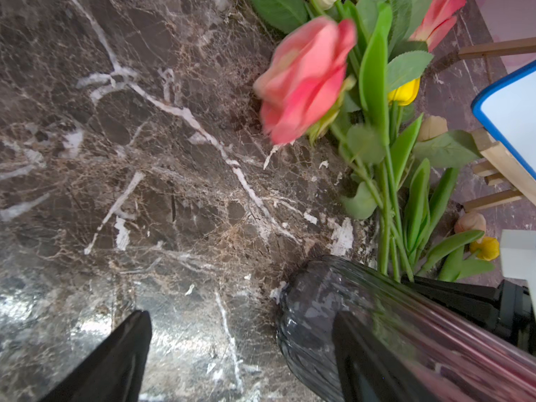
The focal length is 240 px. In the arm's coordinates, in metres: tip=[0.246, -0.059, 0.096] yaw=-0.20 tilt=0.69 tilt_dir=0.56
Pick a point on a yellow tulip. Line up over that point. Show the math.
Yellow tulip: pixel (399, 97)
Going straight down, the gripper lands at: (178, 263)
Gap right in the image ≈ 0.199 m
Gap up in the image ≈ 0.128 m
Image right, in the arm's axes = (cos(yaw), sin(yaw)) = (cos(-0.20), sin(-0.20)) = (0.980, -0.199)
Image up, in the arm's axes = (-sin(yaw), cos(yaw)) = (0.199, 0.980)
Move = gap right × image right + gap up × image up = 0.199 × (0.980, -0.199) + 0.128 × (0.199, 0.980) = (0.220, 0.086) m
Goal = tip + move = (0.246, -0.059) + (0.220, 0.086) = (0.466, 0.027) m
Distance to move = √(0.220² + 0.086²) = 0.236 m
Already lined up (within 0.02 m)? 0.236 ≥ 0.02, so no
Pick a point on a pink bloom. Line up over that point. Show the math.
Pink bloom: pixel (297, 88)
Going straight down, the gripper lands at: (178, 263)
Gap right in the image ≈ 0.059 m
Gap up in the image ≈ 0.108 m
Image right, in the arm's axes = (cos(yaw), sin(yaw)) = (cos(-0.20), sin(-0.20)) = (0.980, -0.199)
Image up, in the arm's axes = (-sin(yaw), cos(yaw)) = (0.199, 0.980)
Move = gap right × image right + gap up × image up = 0.059 × (0.980, -0.199) + 0.108 × (0.199, 0.980) = (0.079, 0.094) m
Goal = tip + move = (0.246, -0.059) + (0.079, 0.094) = (0.325, 0.035) m
Distance to move = √(0.079² + 0.094²) = 0.123 m
Already lined up (within 0.02 m)? 0.123 ≥ 0.02, so no
